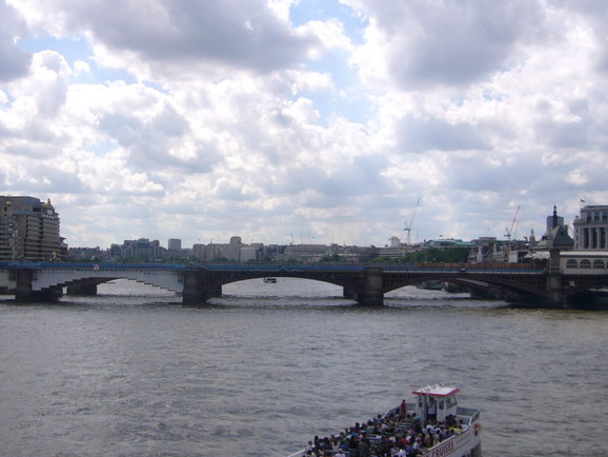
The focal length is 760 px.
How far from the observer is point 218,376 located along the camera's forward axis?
56113 millimetres

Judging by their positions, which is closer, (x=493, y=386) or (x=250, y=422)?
(x=250, y=422)

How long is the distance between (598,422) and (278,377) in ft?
72.4

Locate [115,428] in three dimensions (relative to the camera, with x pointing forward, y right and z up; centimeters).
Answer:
(3975, -1008, -1065)

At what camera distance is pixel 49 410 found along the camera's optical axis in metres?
43.6

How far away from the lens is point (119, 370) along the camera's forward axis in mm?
58586

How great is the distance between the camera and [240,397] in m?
48.4

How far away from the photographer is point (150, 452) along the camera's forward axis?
35.4 metres

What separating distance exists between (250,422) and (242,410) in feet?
10.6

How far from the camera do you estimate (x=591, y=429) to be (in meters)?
42.8

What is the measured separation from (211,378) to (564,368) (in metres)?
29.2

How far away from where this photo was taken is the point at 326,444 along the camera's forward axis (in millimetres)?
28463

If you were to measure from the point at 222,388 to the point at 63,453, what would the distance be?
17700 mm

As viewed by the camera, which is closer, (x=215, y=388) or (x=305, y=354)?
(x=215, y=388)

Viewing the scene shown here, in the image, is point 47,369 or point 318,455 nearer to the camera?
point 318,455

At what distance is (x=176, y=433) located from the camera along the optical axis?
38994mm

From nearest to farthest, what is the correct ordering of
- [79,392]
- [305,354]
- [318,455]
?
[318,455], [79,392], [305,354]

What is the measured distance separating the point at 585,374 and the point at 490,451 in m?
25.8

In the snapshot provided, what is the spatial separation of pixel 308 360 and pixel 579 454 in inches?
1206

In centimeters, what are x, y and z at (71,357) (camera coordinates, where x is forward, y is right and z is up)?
(6542, -2053, -1140)

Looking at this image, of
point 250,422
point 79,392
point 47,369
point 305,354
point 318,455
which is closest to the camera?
point 318,455

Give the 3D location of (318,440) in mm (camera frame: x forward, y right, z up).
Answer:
(28781, 493, -8006)

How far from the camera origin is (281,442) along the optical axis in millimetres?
37480
